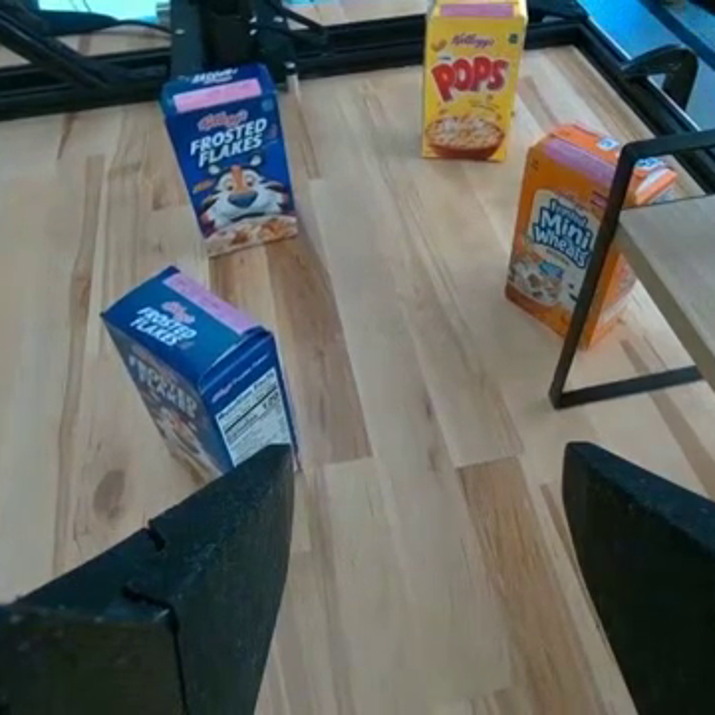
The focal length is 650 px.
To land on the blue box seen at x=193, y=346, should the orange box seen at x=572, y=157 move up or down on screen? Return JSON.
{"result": "down"}
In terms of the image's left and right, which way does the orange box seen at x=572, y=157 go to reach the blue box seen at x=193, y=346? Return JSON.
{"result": "left"}
